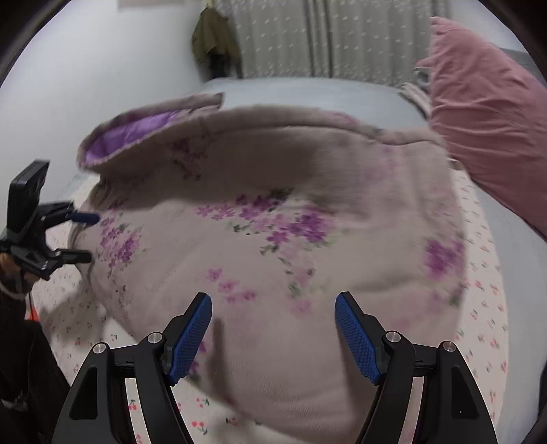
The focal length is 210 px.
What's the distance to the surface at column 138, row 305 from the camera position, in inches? That's 5.8 inches.
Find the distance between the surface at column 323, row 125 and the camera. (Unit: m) It's about 0.165 metres away.
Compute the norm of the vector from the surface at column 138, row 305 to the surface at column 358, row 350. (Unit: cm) It's about 16.8 centimetres.
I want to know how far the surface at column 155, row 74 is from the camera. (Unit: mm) Depth: 1278 millimetres.
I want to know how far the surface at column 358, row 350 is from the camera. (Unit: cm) Looks like 7.7 centimetres.
